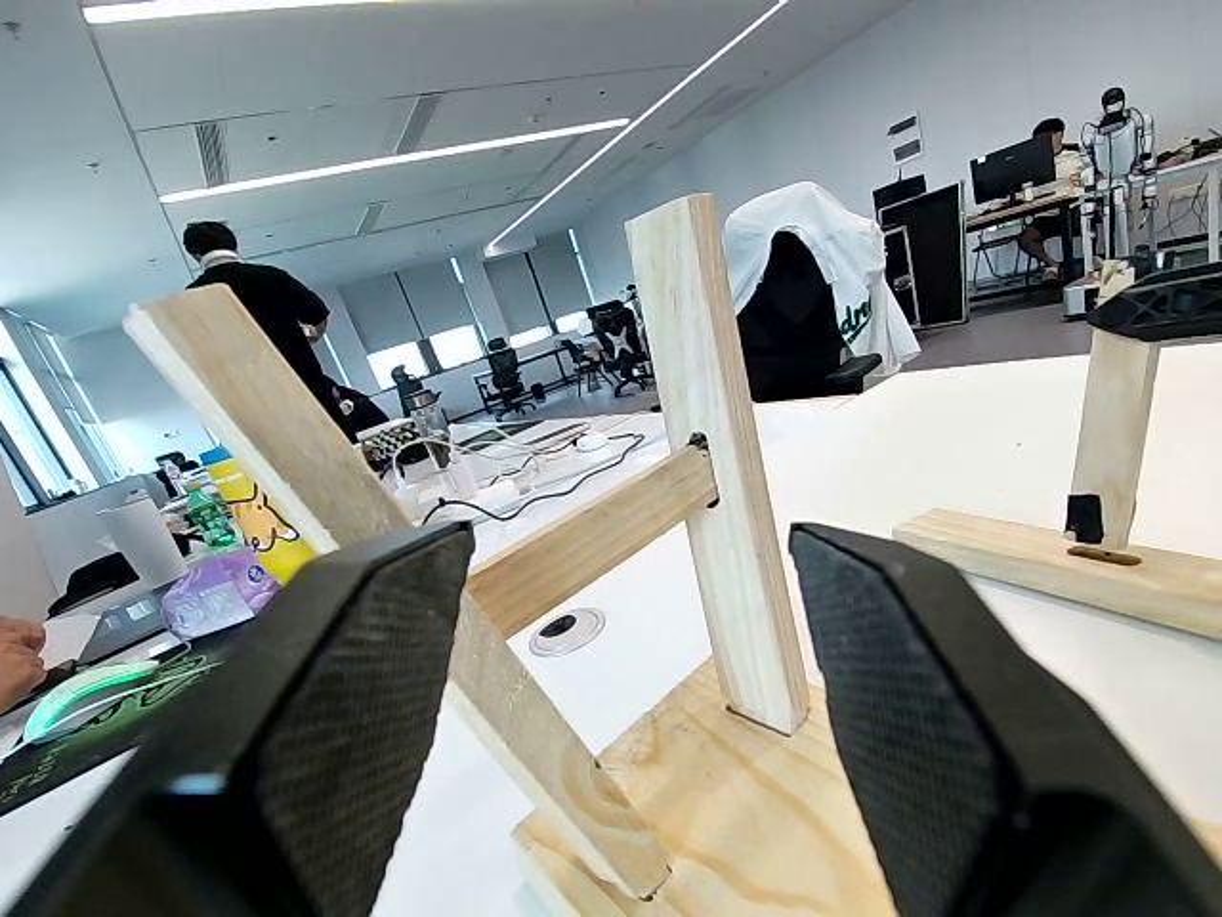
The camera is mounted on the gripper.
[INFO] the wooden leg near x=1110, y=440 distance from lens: 27.8 cm.
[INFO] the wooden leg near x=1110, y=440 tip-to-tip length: 10.3 cm.
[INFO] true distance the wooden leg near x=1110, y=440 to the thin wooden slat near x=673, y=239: 23.4 cm.
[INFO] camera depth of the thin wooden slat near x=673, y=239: 21.7 cm.
